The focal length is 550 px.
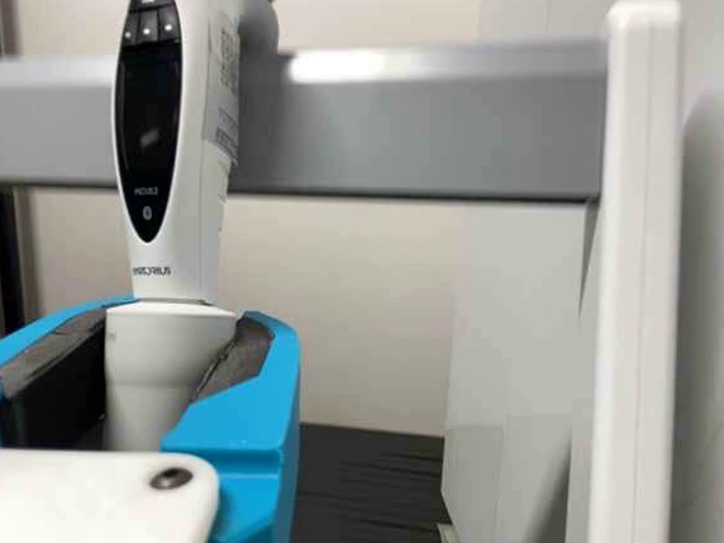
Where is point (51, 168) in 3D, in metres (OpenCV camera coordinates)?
(-0.120, -0.040, 0.213)

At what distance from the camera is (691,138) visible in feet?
0.629

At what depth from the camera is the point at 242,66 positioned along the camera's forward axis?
190 mm

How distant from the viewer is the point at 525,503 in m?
0.309

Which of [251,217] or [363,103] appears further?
[251,217]

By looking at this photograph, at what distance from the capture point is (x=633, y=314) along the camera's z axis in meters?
0.157

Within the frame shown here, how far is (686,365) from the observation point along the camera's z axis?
191mm

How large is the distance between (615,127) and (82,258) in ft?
3.157

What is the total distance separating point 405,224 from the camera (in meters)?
0.830

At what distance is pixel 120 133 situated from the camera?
0.128m

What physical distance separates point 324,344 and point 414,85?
2.382ft

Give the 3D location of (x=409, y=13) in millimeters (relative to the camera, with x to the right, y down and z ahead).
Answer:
(67, -366, 796)

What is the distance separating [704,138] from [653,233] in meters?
0.052

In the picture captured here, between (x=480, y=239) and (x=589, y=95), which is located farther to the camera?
(x=480, y=239)

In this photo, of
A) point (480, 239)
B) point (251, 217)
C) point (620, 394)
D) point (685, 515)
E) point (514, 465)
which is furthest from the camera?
point (251, 217)

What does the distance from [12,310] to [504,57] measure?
3.364 ft

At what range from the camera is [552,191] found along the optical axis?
17.2cm

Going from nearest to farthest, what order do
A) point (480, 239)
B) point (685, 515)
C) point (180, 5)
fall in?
point (180, 5)
point (685, 515)
point (480, 239)

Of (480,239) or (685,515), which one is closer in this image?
(685,515)

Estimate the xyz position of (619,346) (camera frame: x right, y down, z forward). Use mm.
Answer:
(72, 21, 157)

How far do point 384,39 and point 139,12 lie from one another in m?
0.740

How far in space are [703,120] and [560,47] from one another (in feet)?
0.182

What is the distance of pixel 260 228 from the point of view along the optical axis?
0.877 metres
